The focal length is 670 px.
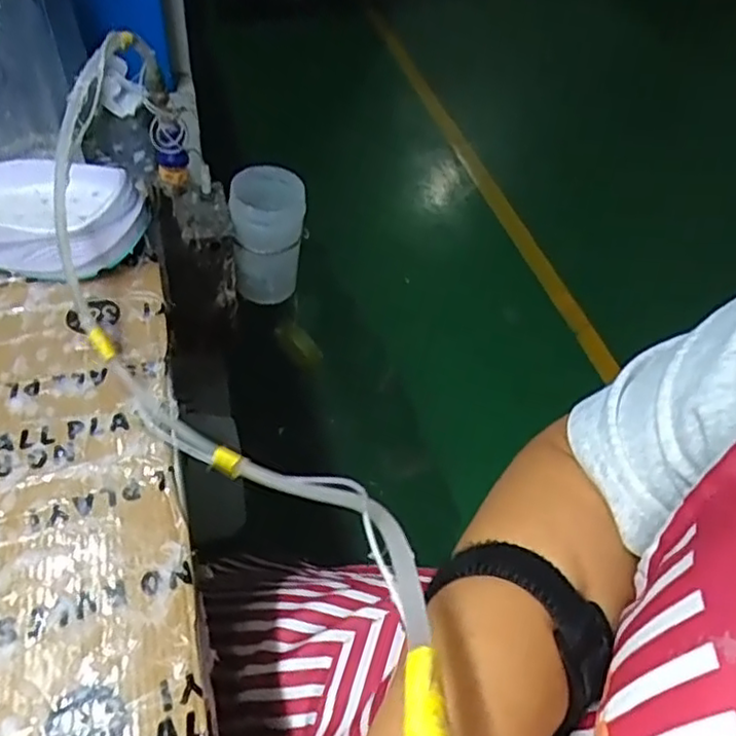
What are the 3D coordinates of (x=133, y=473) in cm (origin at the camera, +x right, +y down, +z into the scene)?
(-13.3, 6.0, 37.8)

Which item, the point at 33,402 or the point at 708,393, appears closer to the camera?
the point at 708,393

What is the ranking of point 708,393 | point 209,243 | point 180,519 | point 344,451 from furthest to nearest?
1. point 344,451
2. point 209,243
3. point 180,519
4. point 708,393

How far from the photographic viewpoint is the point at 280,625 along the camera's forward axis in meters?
0.474

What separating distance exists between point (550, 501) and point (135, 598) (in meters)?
0.207

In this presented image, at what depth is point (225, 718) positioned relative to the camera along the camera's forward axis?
1.509 ft

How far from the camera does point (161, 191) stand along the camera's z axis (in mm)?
585

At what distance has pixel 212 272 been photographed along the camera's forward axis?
2.175 feet

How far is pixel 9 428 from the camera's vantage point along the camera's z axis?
1.280 ft

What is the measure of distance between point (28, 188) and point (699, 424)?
48.0 centimetres

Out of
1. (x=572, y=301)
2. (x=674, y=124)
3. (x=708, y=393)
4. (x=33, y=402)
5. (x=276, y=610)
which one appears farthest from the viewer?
(x=572, y=301)

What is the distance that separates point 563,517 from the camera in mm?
265

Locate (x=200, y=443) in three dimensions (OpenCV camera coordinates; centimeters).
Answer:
(-9.5, 4.3, 38.0)

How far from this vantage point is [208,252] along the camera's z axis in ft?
2.118

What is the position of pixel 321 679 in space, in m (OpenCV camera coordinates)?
(-0.030, 0.201, 0.430)

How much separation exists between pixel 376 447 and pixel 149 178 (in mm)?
936

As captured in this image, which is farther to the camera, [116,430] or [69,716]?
[116,430]

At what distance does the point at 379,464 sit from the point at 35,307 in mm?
1040

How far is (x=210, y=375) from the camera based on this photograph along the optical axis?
1031mm

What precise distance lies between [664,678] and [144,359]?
35.5 centimetres

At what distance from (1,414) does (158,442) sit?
97mm

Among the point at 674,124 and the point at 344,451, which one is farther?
the point at 344,451

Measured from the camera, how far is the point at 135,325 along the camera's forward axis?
1.489ft
